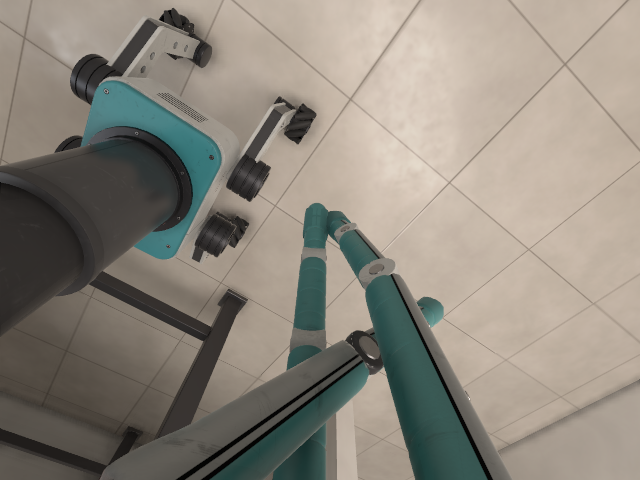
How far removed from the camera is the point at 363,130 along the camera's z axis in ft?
2.813

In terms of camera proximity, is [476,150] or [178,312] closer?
[476,150]

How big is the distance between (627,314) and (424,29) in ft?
4.297

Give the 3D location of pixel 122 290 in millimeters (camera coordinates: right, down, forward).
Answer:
(-612, 156, 899)

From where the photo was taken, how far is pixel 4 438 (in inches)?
52.56

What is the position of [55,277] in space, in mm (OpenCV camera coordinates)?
(-279, 40, 307)

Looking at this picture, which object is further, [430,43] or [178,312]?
[178,312]

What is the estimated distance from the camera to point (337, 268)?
1085 millimetres

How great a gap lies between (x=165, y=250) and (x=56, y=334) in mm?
1181

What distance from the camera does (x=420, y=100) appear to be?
0.815 m

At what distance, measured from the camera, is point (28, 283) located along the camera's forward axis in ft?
0.906

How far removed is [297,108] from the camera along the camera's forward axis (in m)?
0.836

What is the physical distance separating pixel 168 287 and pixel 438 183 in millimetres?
1073

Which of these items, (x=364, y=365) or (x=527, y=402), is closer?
(x=364, y=365)

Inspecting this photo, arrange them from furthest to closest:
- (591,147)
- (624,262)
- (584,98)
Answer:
1. (624,262)
2. (591,147)
3. (584,98)

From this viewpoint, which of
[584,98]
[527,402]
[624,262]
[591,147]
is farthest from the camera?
[527,402]

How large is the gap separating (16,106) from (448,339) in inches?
67.01

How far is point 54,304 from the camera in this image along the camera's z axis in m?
1.221

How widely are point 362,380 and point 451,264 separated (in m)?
1.080

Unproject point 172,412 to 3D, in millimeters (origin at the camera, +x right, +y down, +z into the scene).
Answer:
(-372, 435, 731)

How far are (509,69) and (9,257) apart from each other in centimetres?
104.8

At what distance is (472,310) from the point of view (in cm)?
115.4

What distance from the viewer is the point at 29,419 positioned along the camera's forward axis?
59.14 inches
